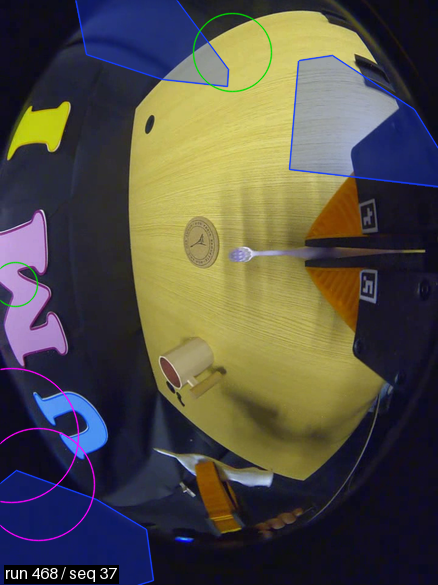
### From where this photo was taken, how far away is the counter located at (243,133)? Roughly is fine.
Looks like 21 centimeters.

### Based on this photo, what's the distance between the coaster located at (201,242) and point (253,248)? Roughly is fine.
Best guess: 12 centimeters.

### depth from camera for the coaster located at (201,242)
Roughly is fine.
About 33 centimeters from the camera.

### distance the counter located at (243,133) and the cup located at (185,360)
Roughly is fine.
I'd say 39 centimeters.

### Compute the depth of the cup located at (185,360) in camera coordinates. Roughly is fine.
35 centimeters from the camera.

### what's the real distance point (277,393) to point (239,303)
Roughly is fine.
19 centimeters or so.

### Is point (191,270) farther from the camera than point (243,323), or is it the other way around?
Point (191,270) lies farther out.

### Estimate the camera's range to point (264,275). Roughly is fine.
Maybe 26 centimeters.

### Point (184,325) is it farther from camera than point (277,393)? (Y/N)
Y

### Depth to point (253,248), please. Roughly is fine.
Maybe 26 centimeters.

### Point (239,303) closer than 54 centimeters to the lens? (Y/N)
Y

